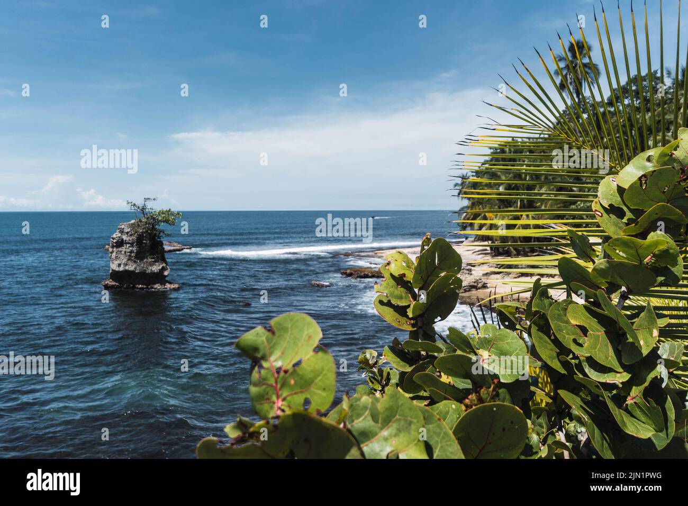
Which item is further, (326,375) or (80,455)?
(80,455)

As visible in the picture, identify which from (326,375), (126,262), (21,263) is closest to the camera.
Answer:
(326,375)

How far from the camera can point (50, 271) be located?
176 feet

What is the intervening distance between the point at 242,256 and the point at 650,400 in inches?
2630

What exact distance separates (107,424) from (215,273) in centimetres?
3442

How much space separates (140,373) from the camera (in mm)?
21172

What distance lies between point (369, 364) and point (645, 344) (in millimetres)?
1784

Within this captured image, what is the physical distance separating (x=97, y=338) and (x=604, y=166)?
99.7 ft

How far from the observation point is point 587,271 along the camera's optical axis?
1.23 m

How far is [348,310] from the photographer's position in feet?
101

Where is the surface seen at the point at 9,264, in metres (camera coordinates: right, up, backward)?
(-49.78, -1.69, -62.12)

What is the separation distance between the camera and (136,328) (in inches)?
1106

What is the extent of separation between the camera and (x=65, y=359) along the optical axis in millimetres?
23172

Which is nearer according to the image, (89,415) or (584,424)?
(584,424)

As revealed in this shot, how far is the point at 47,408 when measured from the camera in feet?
58.1

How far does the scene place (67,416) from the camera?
55.9 ft

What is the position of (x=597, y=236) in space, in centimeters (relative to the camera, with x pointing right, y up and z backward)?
(100, 6, -165)

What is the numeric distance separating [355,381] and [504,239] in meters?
27.9

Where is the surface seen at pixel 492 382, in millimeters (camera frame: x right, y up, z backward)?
(405, -354, -1137)

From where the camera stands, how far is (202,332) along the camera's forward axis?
2750cm

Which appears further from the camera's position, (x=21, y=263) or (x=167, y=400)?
(x=21, y=263)

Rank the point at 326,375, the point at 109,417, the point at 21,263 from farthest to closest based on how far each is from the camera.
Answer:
the point at 21,263, the point at 109,417, the point at 326,375
